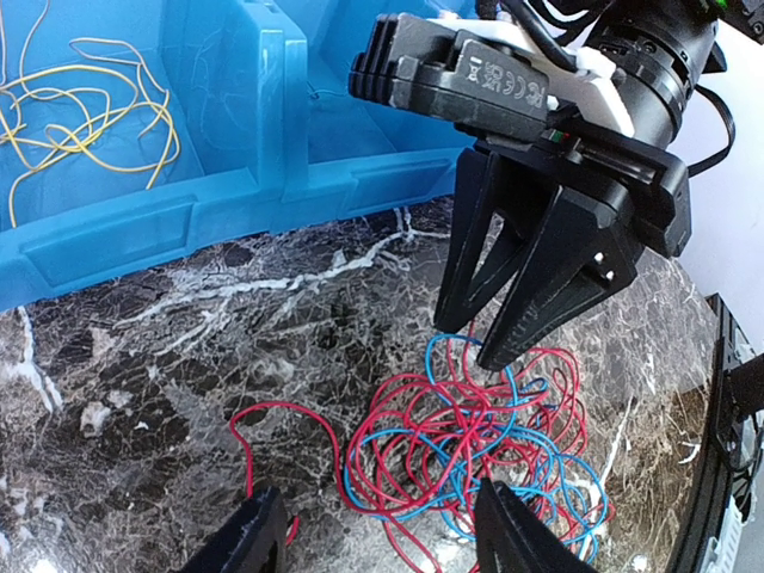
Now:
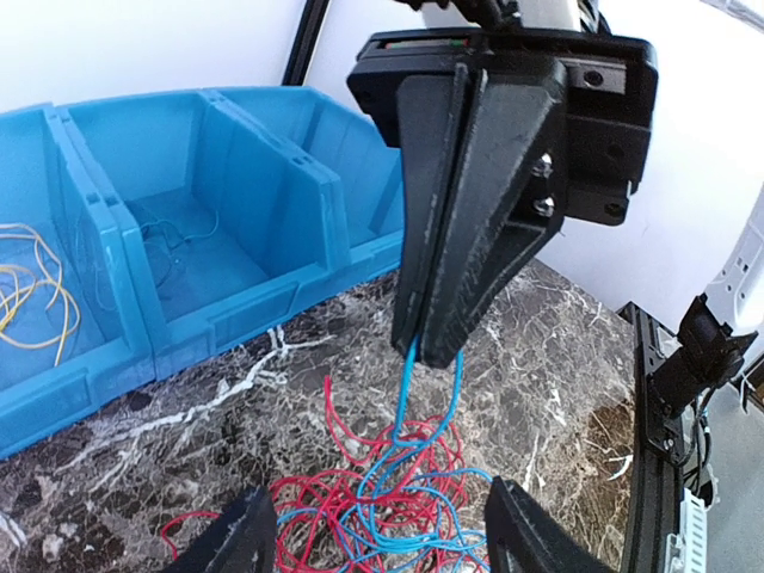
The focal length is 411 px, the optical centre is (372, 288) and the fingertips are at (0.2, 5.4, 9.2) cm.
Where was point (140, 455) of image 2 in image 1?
[228, 319]
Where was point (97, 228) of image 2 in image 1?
[255, 27]
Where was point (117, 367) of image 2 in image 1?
[235, 201]
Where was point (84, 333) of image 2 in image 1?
[181, 168]
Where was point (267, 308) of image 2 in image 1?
[411, 181]
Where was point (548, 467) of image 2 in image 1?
[635, 432]
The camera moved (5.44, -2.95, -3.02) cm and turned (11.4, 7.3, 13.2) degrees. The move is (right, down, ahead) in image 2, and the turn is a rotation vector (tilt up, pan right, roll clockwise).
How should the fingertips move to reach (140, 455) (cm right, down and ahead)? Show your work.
In image 1: (228, 319)
Lens distortion: too large to triangulate
Depth: about 20.4 cm
Right of the camera: about -13.8 cm
Down from the camera: about 10.0 cm
From the fingertips = (right, down, depth) - fingertips = (-13.8, 10.0, 20.4) - (0.2, 5.4, 9.2) = (-14.0, 4.6, 11.2) cm
Would closing now pinch that exact spot? no
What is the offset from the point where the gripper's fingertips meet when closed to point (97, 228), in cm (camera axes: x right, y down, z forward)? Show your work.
In image 1: (255, 27)
Lens distortion: too large to triangulate
Depth: about 16.9 cm
Right of the camera: about -13.5 cm
Down from the camera: about -2.9 cm
From the fingertips = (right, down, depth) - fingertips = (-13.5, -2.9, 16.9) - (0.2, 5.4, 9.2) = (-13.7, -8.3, 7.7) cm
Would closing now pinch that exact spot? no
